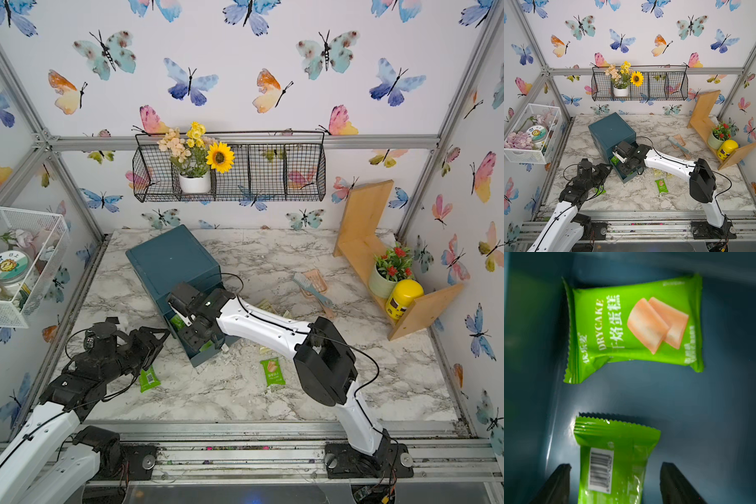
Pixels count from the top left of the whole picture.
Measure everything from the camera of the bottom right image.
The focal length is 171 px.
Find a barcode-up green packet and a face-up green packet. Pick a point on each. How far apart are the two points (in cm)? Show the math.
Barcode-up green packet: pixel (611, 472), depth ~ 10.5 cm
Face-up green packet: pixel (635, 324), depth ~ 9.2 cm
Difference across the image ~ 8.2 cm
Depth difference = 10.5 - 9.2 = 1.3 cm
Straight-line distance = sqrt(difference across the image**2 + depth difference**2) = sqrt(8.2**2 + 1.3**2) = 8.3 cm
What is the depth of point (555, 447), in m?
0.12
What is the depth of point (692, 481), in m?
0.11
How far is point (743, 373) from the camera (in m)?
0.11
